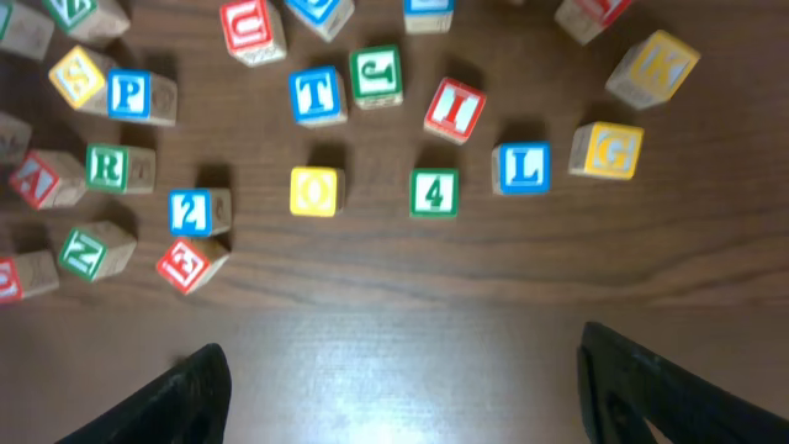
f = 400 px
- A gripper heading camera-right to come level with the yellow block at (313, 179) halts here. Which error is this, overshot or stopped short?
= overshot
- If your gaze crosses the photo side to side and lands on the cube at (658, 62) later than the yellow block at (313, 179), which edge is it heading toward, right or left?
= right
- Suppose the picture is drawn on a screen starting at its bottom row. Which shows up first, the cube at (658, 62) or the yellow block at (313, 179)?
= the yellow block
